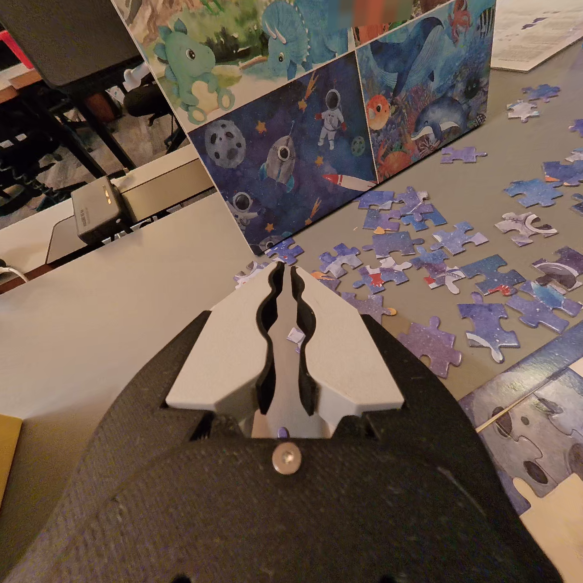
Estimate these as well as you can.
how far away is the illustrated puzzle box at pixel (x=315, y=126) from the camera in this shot That's 208 millimeters.
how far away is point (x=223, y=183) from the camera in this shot That's 199 millimeters.
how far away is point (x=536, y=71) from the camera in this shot That's 312 millimeters.
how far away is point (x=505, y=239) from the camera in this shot That's 194 millimeters.
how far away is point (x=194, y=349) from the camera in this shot That's 79 millimeters.
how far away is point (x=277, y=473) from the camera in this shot That's 48 millimeters.
